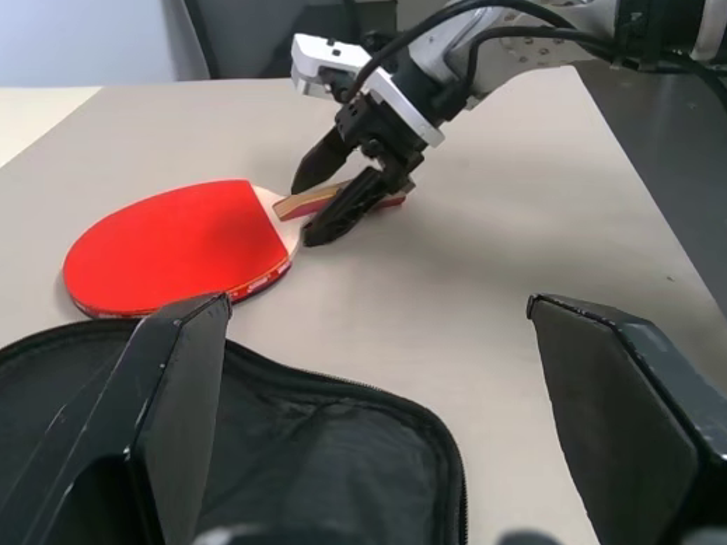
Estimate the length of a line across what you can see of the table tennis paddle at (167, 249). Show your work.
Actual size ~ 16.3 cm
Opposite edges: (63, 266), (299, 229)
Size in pixels = sqrt((299 - 63)**2 + (266 - 229)**2) = 239 px
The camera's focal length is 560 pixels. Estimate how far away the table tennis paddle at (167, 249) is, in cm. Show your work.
Depth = focal length * actual size / size in pixels = 560 * 16.3 / 239 = 38.2 cm
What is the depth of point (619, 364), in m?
0.073
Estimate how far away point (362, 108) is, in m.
0.344
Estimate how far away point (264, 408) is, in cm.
26.8
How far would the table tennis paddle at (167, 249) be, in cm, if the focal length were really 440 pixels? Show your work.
Depth = focal length * actual size / size in pixels = 440 * 16.3 / 239 = 30.0 cm
